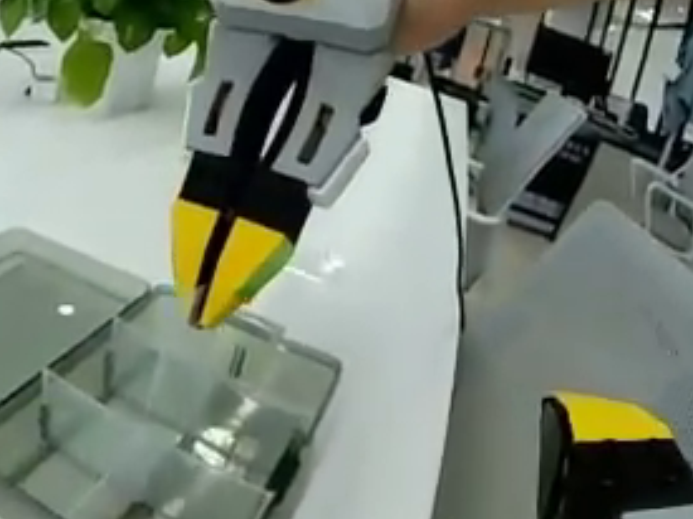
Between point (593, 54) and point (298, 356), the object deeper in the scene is point (593, 54).
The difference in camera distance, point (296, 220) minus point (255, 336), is -89 millimeters.
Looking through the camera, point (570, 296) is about 355 millimeters away.
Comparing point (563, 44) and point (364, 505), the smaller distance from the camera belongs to point (364, 505).
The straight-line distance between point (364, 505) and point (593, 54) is 3582 millimeters.
